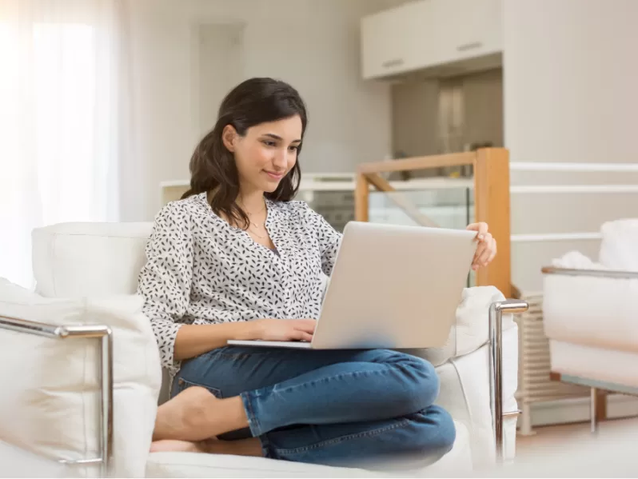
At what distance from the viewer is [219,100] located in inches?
218

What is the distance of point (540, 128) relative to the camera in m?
4.69

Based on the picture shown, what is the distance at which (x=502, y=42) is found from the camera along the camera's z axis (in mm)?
4640

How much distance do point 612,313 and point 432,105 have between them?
3.09m

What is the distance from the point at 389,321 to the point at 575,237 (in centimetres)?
210

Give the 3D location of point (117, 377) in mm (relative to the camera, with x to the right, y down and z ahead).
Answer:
(-337, 230, 1407)

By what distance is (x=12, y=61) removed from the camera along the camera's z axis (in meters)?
4.61

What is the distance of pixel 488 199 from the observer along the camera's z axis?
9.27ft

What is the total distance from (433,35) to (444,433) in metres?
3.96

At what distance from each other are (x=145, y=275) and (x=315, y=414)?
0.46m

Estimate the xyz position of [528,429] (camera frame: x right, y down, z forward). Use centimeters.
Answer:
(81, 74, 326)

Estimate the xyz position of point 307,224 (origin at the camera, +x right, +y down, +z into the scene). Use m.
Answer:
(-0.03, -0.04, 2.01)

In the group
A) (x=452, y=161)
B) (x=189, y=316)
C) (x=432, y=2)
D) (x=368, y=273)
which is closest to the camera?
(x=368, y=273)

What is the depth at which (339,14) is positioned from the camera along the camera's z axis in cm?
597

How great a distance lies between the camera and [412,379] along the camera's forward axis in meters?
1.55

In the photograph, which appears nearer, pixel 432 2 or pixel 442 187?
pixel 442 187

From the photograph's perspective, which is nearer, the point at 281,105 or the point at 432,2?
the point at 281,105

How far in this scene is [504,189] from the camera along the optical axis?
9.43 feet

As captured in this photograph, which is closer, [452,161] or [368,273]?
[368,273]

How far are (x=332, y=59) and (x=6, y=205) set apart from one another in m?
2.53

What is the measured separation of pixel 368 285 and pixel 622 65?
3.70 m

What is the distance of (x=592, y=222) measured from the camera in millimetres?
4656

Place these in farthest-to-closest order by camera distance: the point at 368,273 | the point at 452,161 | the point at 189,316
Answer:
the point at 452,161
the point at 189,316
the point at 368,273
